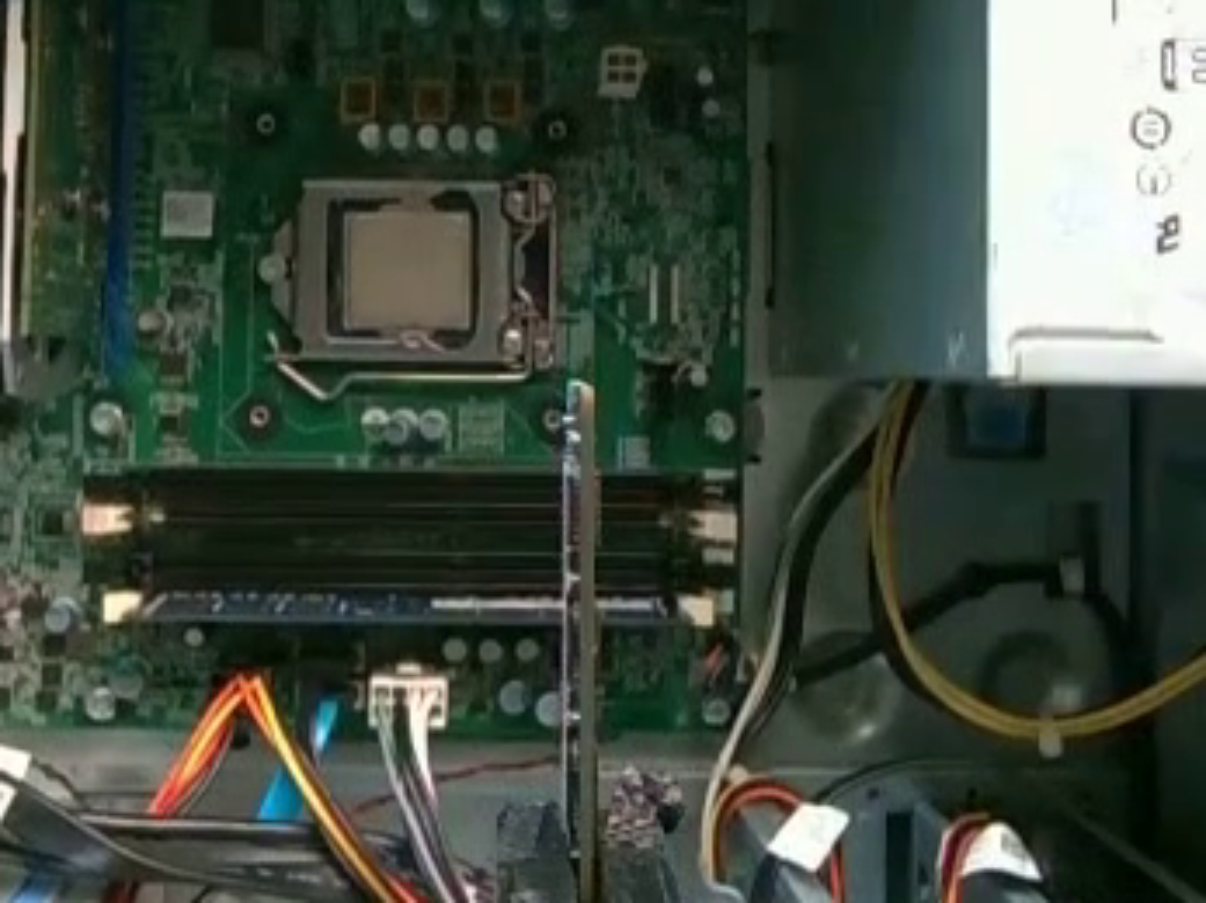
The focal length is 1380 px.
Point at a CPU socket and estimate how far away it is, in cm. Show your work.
Position in the image: (432, 269)
Edge pixels: (262, 274), (554, 274)
Apparent size = 554 - 262 = 292 px
True size ≈ 7.4 cm
Distance = focal length · true size / apparent size = 1380 · 7.4 / 292 = 35.0 cm
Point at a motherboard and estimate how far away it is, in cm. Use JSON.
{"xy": [245, 164], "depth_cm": 35.4}
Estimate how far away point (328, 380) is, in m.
0.353
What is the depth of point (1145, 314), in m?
0.217
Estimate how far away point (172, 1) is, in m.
0.356
